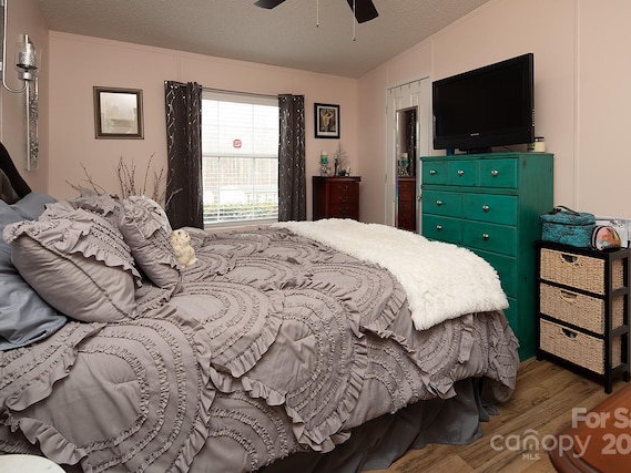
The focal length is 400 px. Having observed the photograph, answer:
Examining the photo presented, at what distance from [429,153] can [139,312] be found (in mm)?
3440

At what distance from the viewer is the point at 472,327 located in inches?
68.6

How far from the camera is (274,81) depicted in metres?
4.82

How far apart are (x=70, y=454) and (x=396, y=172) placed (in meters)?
4.14

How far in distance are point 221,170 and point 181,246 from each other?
9.57ft

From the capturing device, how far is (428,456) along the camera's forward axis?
172cm

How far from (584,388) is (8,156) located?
327 cm

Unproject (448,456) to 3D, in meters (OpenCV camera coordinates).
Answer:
(0.58, 0.96, 1.71)

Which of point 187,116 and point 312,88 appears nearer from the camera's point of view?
point 187,116

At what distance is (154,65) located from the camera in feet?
13.8

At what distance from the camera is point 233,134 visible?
4.66 metres

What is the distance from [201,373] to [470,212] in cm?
234

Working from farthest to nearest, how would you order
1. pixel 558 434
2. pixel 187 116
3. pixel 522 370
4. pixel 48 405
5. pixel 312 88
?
pixel 312 88
pixel 187 116
pixel 522 370
pixel 48 405
pixel 558 434

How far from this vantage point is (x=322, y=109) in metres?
5.12

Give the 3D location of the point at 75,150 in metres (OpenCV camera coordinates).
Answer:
(-2.34, -0.85, 3.99)

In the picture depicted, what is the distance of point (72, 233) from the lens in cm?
120

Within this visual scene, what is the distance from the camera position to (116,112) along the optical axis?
13.5 ft

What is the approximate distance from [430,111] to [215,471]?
12.2ft

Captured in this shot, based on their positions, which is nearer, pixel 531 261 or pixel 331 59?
pixel 531 261

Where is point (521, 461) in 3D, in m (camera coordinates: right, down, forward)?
(0.88, 0.96, 1.67)

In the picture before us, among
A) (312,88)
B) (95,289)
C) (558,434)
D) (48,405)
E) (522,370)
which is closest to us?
(558,434)

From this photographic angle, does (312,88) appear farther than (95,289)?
Yes

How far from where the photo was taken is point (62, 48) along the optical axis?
384 centimetres
